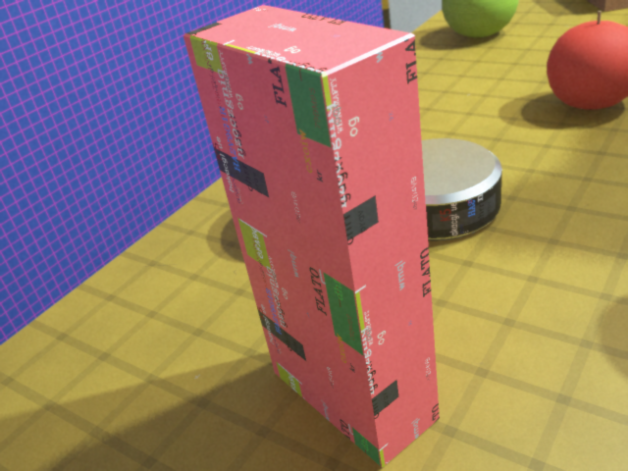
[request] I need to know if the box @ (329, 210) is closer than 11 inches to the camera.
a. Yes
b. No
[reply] a
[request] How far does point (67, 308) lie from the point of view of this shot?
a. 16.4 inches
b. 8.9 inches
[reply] a
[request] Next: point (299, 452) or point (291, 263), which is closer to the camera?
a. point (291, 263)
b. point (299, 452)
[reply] a
